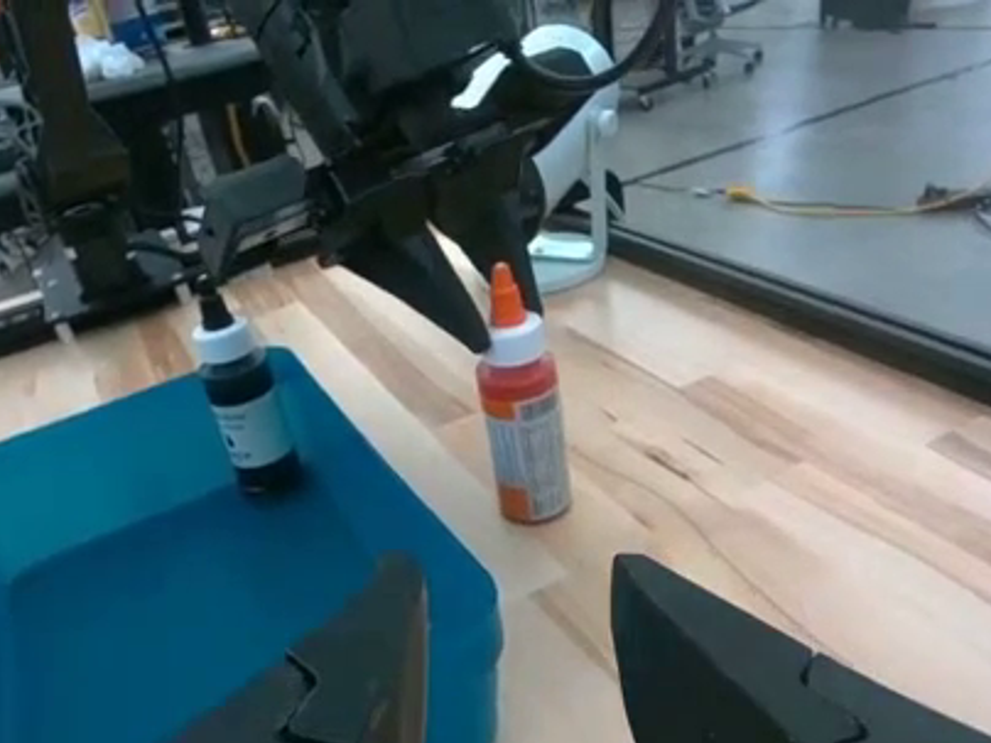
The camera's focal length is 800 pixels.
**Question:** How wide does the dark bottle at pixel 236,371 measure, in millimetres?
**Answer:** 32 millimetres

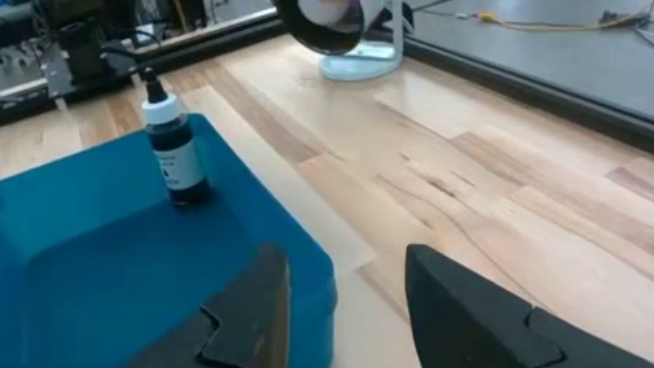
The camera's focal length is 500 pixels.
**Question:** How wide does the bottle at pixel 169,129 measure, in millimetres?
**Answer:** 34 millimetres

